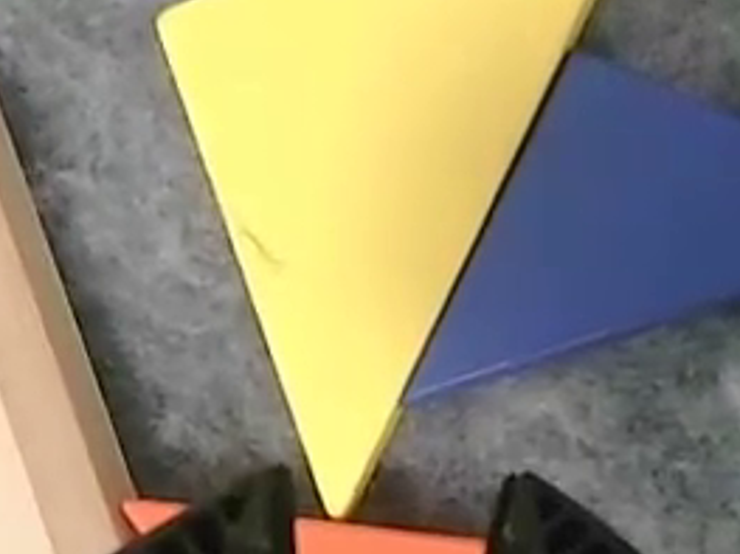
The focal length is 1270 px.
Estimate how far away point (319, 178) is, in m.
0.159
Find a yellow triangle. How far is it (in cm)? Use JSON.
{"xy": [367, 74], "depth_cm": 15.7}
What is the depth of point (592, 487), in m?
0.160
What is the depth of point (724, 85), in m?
0.153
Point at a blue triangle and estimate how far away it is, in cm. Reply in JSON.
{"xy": [648, 212], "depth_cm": 14.8}
